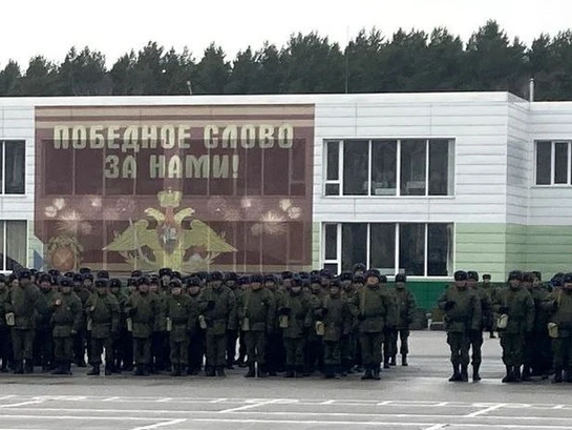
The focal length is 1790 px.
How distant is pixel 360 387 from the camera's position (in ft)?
87.8

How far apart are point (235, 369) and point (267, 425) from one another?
1128 centimetres

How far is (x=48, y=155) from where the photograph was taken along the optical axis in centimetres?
5534

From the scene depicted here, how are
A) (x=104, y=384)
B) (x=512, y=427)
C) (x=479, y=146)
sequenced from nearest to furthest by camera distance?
(x=512, y=427) < (x=104, y=384) < (x=479, y=146)

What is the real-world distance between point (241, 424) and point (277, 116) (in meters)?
33.9

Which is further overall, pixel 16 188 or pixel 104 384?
pixel 16 188

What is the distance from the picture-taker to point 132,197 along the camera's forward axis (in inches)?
2150

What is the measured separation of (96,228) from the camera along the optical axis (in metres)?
54.9

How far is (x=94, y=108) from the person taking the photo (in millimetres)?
54924

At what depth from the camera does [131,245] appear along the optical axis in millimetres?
54645

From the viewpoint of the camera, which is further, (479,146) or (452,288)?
(479,146)

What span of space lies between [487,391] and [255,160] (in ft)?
94.8

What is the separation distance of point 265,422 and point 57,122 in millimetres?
35312

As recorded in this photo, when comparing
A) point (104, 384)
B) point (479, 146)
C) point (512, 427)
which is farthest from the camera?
point (479, 146)

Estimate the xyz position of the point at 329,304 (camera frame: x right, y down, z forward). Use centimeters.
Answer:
(68, 141, 2836)

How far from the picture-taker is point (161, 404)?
23655 mm

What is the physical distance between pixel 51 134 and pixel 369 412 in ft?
113

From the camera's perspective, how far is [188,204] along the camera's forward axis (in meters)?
54.3

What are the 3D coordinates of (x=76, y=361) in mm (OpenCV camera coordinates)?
(-3706, 2577, 31412)

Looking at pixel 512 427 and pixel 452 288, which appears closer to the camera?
pixel 512 427

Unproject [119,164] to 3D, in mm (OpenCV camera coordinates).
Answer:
(-5142, -1555, 54938)

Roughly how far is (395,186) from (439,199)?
4.57ft

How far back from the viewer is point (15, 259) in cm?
5575
